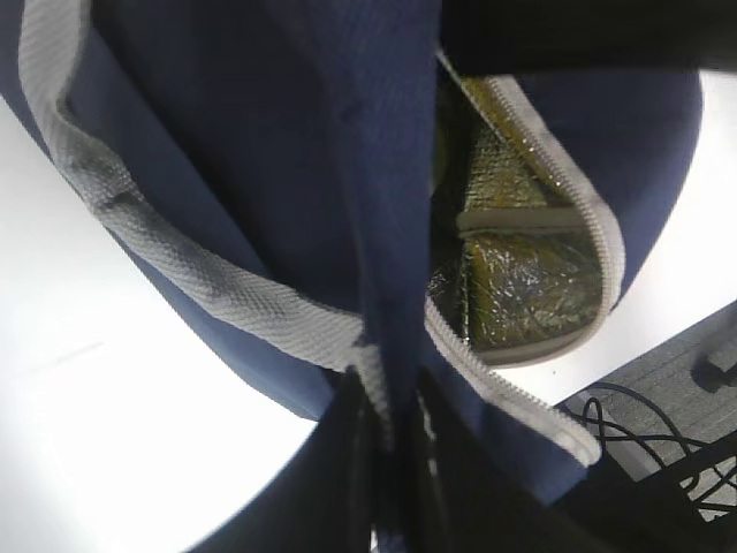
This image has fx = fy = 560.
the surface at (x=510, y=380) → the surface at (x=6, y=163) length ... 30 centimetres
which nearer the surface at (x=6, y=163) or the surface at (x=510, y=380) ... the surface at (x=6, y=163)
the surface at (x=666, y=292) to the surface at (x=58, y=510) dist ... 39 centimetres
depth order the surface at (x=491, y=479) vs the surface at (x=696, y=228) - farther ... the surface at (x=696, y=228)
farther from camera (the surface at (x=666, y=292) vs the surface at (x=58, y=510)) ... the surface at (x=666, y=292)
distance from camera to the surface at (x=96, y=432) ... 28 centimetres
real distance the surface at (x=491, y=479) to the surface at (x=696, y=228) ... 39 centimetres
